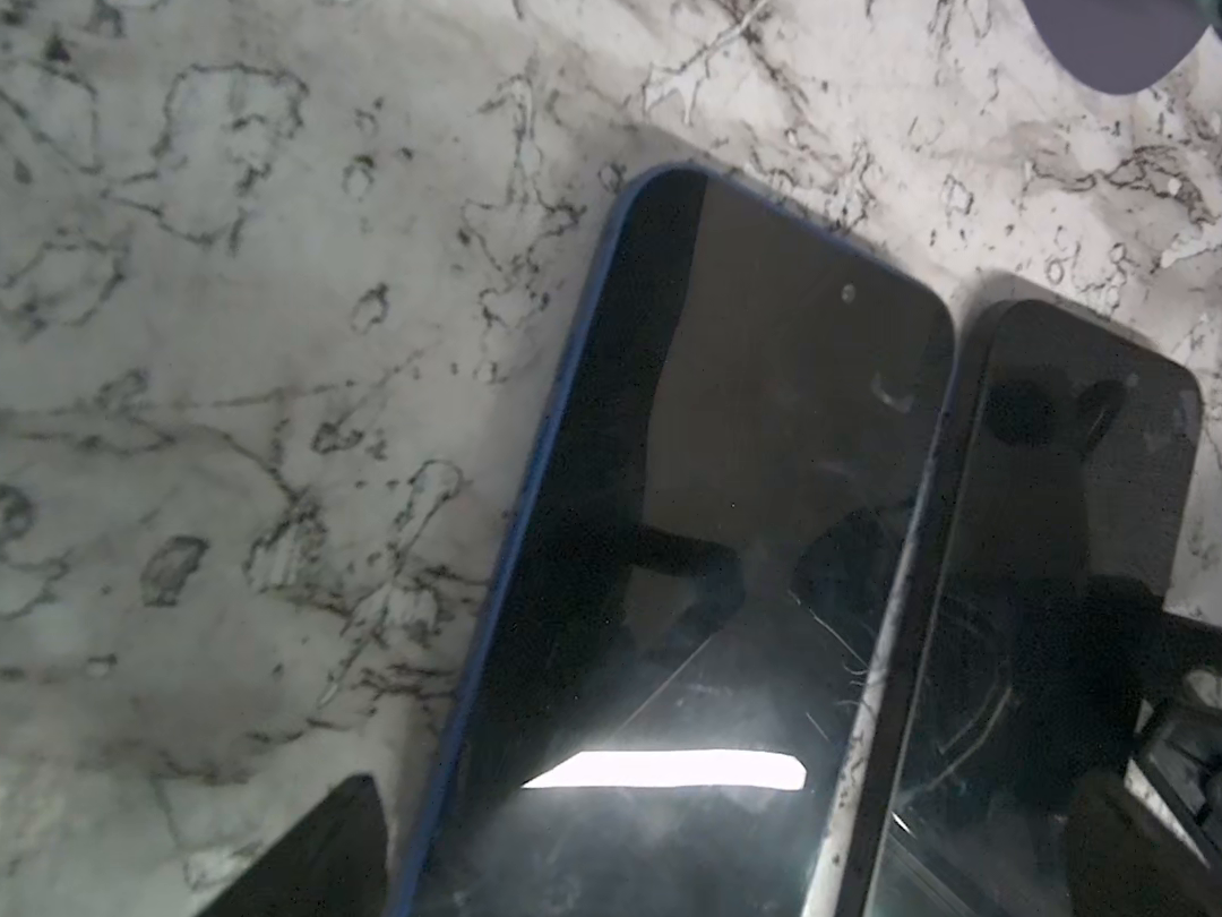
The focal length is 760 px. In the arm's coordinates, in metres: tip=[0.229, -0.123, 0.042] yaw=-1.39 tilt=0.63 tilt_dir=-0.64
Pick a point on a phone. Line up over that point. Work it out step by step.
Phone: pixel (602, 886)
Going straight down, the gripper lands at: (629, 727)
Offset right in the picture ≈ -0.004 m
Offset up in the picture ≈ -0.024 m
Picture right, in the arm's axes = (cos(yaw), sin(yaw)) = (cos(-1.39), sin(-1.39)) = (0.180, -0.984)
Picture up, in the arm's axes = (-sin(yaw), cos(yaw)) = (0.984, 0.180)
Move = offset right * picture right + offset up * picture up = -0.004 * (0.180, -0.984) + (-0.024) * (0.984, 0.180) = (-0.024, 0.000) m
New position = tip + move = (0.229, -0.123) + (-0.024, 0.000) = (0.205, -0.123) m
Length of the move = sqrt((-0.024)^2 + 0.000^2) = 0.024 m
Already lined up (within 0.02 m)? 0.024 >= 0.02, so no
